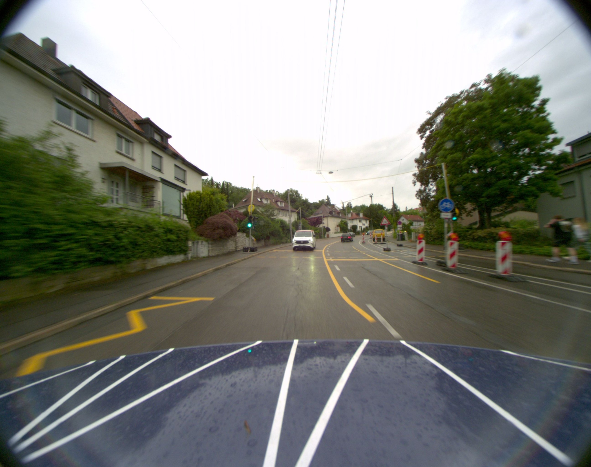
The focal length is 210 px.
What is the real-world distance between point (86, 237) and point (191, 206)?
30.5ft

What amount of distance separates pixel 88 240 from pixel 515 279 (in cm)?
1329

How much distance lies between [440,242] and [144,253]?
2152 centimetres

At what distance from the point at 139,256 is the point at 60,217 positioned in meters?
2.97

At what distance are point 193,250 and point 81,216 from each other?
23.5 ft

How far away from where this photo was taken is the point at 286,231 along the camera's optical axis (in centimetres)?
3671

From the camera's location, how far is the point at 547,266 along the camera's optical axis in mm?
8125

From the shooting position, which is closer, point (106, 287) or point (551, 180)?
point (106, 287)

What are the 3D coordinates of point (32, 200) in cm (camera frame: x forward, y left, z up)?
(534, 680, 91)

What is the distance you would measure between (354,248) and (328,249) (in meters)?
3.02

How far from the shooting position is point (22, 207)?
4828 mm

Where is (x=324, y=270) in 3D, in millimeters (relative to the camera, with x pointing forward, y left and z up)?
(9453, -1271, -1567)

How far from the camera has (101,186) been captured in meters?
11.9

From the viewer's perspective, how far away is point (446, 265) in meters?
8.00

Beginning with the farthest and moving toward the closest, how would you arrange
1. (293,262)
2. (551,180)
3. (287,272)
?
(551,180), (293,262), (287,272)

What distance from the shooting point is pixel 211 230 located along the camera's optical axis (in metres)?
14.1

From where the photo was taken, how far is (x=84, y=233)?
5.97 meters

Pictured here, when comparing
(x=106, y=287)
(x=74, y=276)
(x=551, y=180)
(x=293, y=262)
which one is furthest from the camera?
(x=551, y=180)

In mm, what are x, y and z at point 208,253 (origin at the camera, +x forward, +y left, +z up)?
(13849, 5866, -1196)

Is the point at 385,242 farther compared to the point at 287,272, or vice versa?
the point at 385,242

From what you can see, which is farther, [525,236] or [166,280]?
[525,236]

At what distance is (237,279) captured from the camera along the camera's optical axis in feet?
26.2

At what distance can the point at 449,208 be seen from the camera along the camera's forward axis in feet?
29.4
